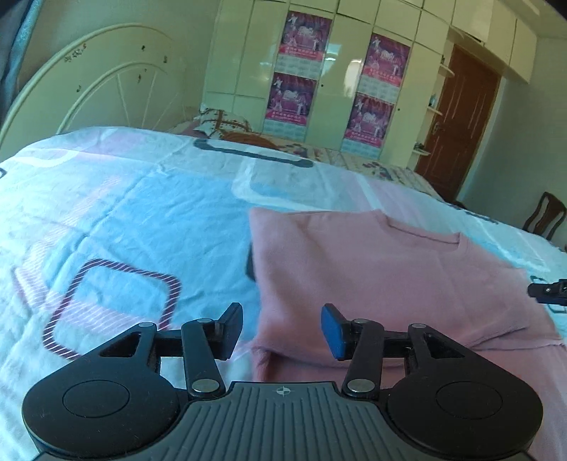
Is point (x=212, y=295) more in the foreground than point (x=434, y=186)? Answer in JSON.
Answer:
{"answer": true}
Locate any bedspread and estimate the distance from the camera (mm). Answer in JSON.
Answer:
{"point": [124, 213], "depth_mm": 273}
